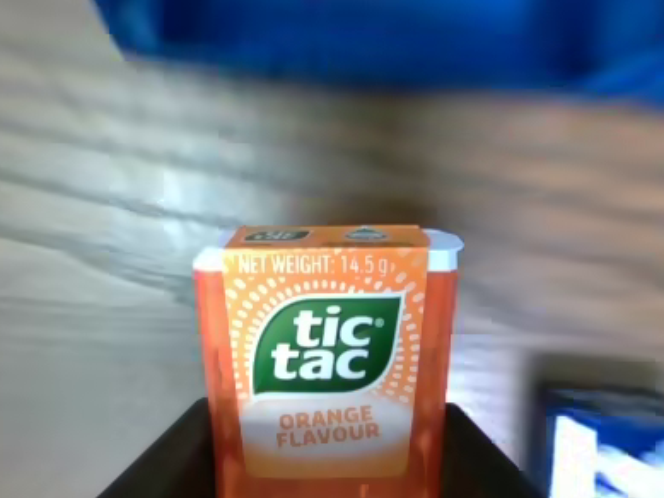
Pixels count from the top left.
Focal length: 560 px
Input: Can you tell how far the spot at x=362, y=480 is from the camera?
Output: 7.8 cm
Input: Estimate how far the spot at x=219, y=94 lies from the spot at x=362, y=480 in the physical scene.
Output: 10.0 cm
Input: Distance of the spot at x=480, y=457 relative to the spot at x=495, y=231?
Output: 8.2 cm
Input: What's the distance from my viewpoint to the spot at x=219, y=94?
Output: 13.9 cm
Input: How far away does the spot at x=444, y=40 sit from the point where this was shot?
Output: 13.9 cm
